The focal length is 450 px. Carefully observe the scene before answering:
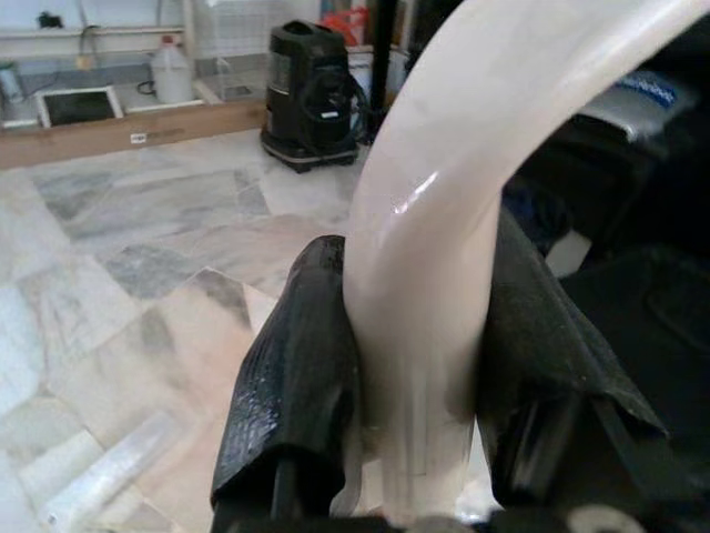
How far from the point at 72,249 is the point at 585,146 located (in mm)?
1176

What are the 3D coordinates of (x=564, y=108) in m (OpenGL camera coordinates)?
(0.038, 0.027, -0.081)

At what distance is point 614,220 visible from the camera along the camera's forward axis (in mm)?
882

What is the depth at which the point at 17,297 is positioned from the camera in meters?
0.961

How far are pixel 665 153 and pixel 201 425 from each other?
931mm

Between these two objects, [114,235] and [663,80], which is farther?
[114,235]

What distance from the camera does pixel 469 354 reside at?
0.211 feet

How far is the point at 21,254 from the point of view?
1.059 meters

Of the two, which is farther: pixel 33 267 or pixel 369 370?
pixel 33 267

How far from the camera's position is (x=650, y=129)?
2.551 ft

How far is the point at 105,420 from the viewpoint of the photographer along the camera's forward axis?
77.5cm

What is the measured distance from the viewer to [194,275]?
1.057 m

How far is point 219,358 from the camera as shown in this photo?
88.8 centimetres

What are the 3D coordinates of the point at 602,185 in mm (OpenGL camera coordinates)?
(482, 139, -874)

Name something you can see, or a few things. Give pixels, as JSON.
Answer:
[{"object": "curved cream dustpan handle", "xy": [444, 200]}]

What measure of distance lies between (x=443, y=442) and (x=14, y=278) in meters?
1.213

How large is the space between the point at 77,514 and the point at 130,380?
0.231 metres

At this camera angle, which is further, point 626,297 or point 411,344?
point 626,297
